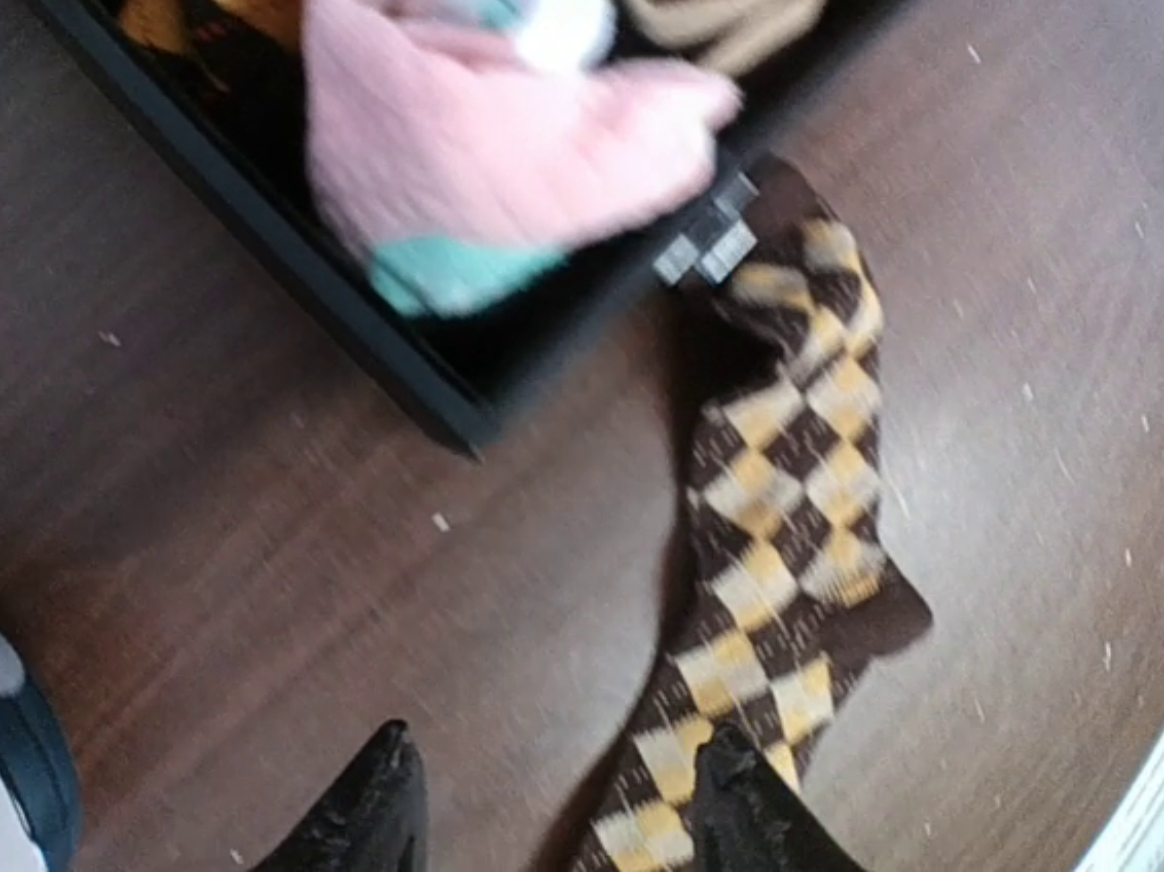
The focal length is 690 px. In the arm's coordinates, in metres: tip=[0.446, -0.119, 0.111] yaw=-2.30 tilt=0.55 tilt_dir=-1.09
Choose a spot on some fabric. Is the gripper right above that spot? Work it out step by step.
Fabric: at (803, 595)
Spot straight below the gripper: (482, 613)
Offset right in the image ≈ 0.103 m
Offset up in the image ≈ 0.001 m
Image right, in the arm's axes = (cos(yaw), sin(yaw)) = (cos(-2.30), sin(-2.30)) = (-0.666, -0.746)
Image up, in the arm's axes = (-sin(yaw), cos(yaw)) = (0.746, -0.666)
Move = offset right × image right + offset up × image up = 0.103 × (-0.666, -0.746) + 0.001 × (0.746, -0.666) = (-0.068, -0.078) m
Target = tip + move = (0.446, -0.119) + (-0.068, -0.078) = (0.378, -0.197) m
Length of the move = √((-0.068)² + (-0.078)²) = 0.103 m
Lined up (within 0.02 m)? 0.103 ≥ 0.02, so no
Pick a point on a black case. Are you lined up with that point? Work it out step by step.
Black case: at (418, 358)
Spot straight below the gripper: (482, 613)
Offset right in the image ≈ -0.019 m
Offset up in the image ≈ 0.062 m
Image right, in the arm's axes = (cos(yaw), sin(yaw)) = (cos(-2.30), sin(-2.30)) = (-0.666, -0.746)
Image up, in the arm's axes = (-sin(yaw), cos(yaw)) = (0.746, -0.666)
Move = offset right × image right + offset up × image up = -0.019 × (-0.666, -0.746) + 0.062 × (0.746, -0.666) = (0.059, -0.027) m
Target = tip + move = (0.446, -0.119) + (0.059, -0.027) = (0.505, -0.146) m
Length of the move = √(0.059² + (-0.027)²) = 0.065 m
Lined up (within 0.02 m)? 0.065 ≥ 0.02, so no
